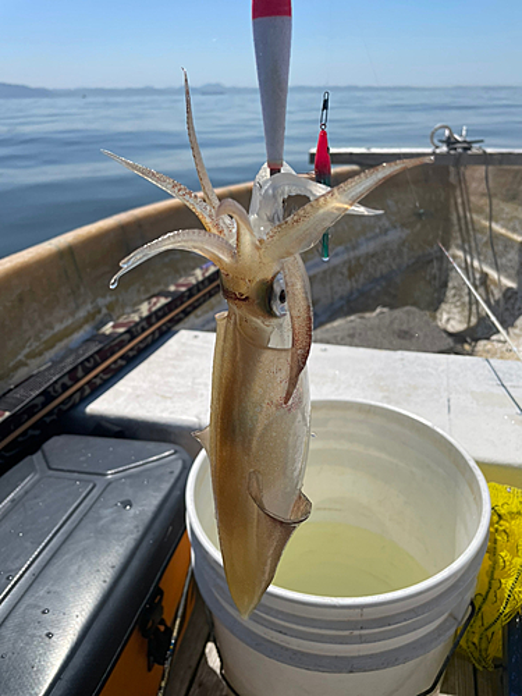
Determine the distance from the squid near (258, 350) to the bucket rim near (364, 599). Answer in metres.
0.31

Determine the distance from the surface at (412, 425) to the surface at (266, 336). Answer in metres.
0.47

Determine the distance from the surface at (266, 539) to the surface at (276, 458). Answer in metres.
0.08

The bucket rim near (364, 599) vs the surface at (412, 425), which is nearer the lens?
bucket rim near (364, 599)

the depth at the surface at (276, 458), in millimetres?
433

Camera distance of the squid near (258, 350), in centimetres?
40

